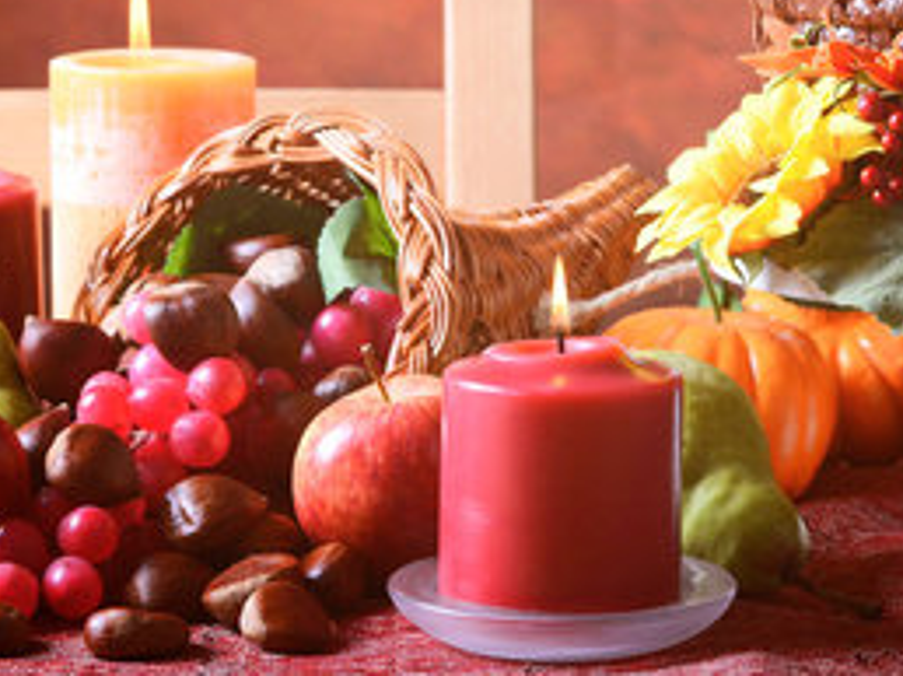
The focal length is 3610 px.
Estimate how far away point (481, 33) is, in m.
1.603
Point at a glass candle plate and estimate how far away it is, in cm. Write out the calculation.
Position in the image: (561, 625)
Edges: (407, 618), (733, 600)
Apparent size = sqrt((733 - 407)**2 + (618 - 600)**2) = 326 px
Actual size ~ 10.2 cm
Distance = focal length * actual size / apparent size = 3610 * 10.2 / 326 = 113.0 cm
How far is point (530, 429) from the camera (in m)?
1.130
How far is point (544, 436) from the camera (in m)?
1.130
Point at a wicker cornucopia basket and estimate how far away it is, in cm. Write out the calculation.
Position in the image: (428, 236)
Edges: (141, 201), (631, 264)
Apparent size = sqrt((631 - 141)**2 + (264 - 201)**2) = 494 px
Actual size ~ 18.3 cm
Distance = focal length * actual size / apparent size = 3610 * 18.3 / 494 = 133.7 cm
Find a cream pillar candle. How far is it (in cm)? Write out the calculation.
Position in the image: (127, 131)
Edges: (50, 309), (180, 50)
Apparent size = sqrt((180 - 50)**2 + (309 - 50)**2) = 290 px
Actual size ~ 11.2 cm
Distance = focal length * actual size / apparent size = 3610 * 11.2 / 290 = 139.4 cm
